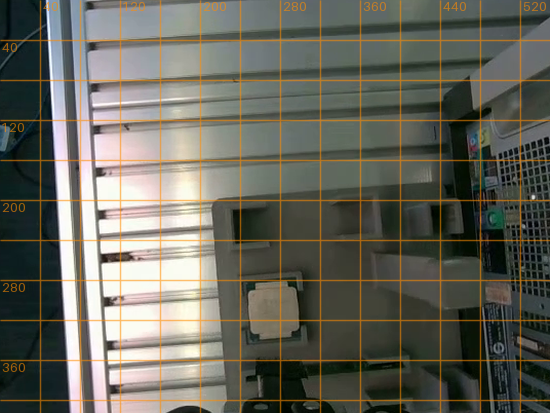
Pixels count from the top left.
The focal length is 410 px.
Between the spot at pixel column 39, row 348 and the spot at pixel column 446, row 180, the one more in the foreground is the spot at pixel column 446, row 180.
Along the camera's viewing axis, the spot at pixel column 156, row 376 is 356 mm out.
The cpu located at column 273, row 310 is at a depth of 347 mm.
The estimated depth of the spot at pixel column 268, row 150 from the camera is 379 mm.
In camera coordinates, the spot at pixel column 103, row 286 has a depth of 358 mm.
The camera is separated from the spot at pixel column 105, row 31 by 377 mm.
